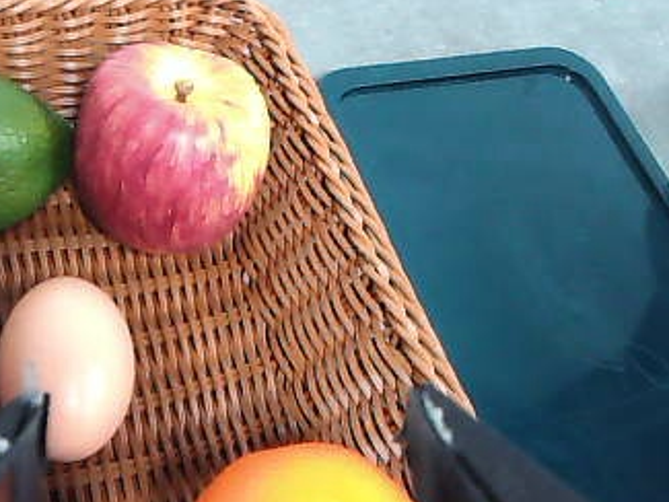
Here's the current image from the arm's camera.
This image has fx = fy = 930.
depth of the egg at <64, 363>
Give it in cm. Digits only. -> 28.3
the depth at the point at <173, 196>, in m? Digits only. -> 0.315
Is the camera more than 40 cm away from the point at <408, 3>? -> yes
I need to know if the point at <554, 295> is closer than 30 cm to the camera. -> no
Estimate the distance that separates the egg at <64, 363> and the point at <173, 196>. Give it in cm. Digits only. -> 6.8
